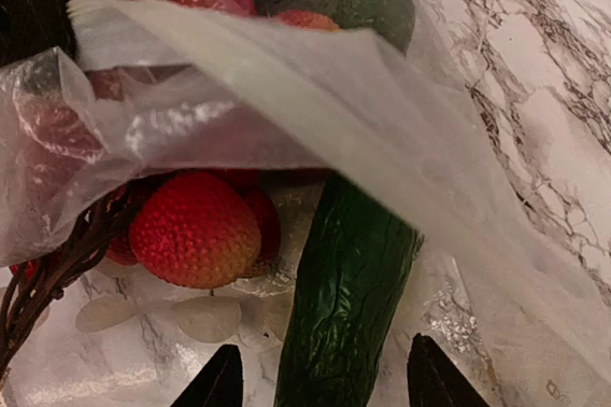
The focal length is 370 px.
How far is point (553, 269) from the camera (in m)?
0.152
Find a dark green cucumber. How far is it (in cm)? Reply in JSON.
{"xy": [360, 251], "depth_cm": 11.2}
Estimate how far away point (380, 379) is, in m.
0.142
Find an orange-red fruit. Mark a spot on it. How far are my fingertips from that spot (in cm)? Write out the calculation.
Where the fingertips would meet: pixel (321, 361), depth ≈ 9.4 cm
Orange-red fruit: pixel (195, 236), depth ≈ 9.5 cm
Forward = object depth - fingertip depth = 9.5 - 9.4 = 0.1 cm
Right of the fingertips ≈ -3.4 cm
Down from the fingertips ≈ -3.5 cm
Total distance = sqrt(forward^2 + right^2 + down^2) = sqrt(0.1^2 + (-3.4)^2 + (-3.5)^2) = 4.9 cm
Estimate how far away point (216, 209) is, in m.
0.100
